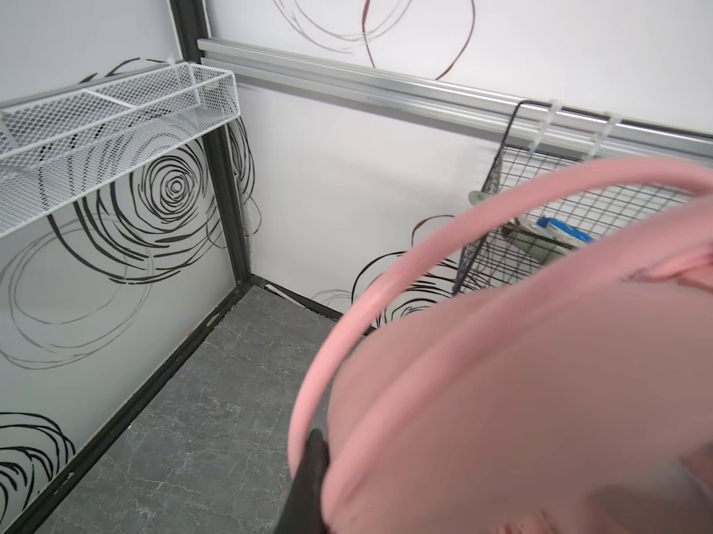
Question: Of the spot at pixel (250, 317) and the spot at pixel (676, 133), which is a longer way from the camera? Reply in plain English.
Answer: That's the spot at pixel (250, 317).

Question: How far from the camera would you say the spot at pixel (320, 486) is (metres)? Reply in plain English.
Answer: The spot at pixel (320, 486) sits about 0.066m away.

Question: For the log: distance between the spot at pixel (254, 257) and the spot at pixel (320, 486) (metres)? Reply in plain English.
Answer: It's about 0.676m.

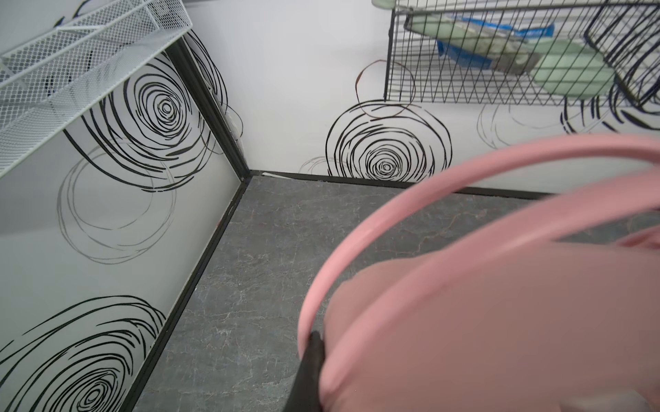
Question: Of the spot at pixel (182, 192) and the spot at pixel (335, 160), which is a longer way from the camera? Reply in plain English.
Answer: That's the spot at pixel (335, 160).

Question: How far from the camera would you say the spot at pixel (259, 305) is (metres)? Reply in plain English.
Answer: The spot at pixel (259, 305) sits about 0.466m away.

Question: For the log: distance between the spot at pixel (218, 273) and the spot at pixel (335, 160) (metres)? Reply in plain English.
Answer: It's about 0.393m.

